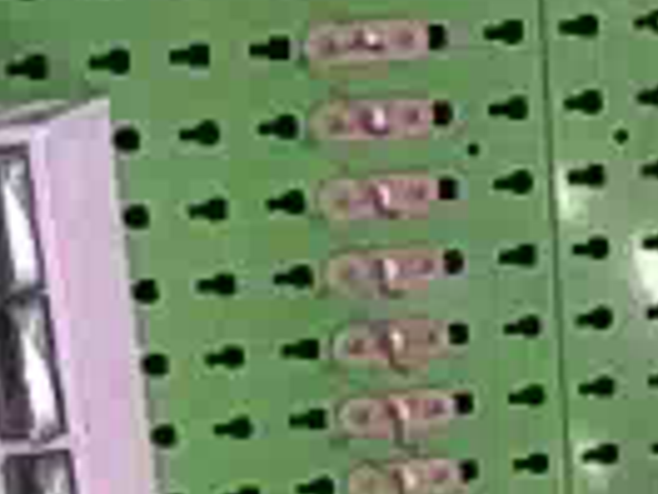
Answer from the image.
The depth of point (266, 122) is 71.0 cm.
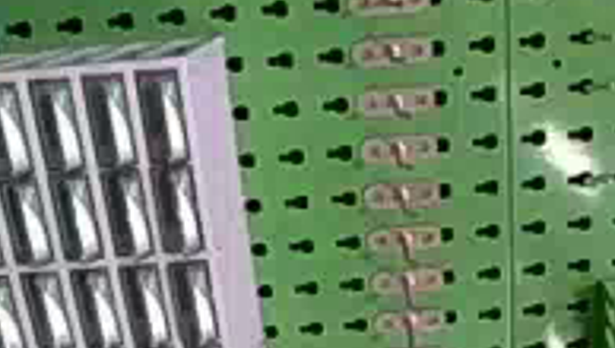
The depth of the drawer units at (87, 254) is 57.7 cm.
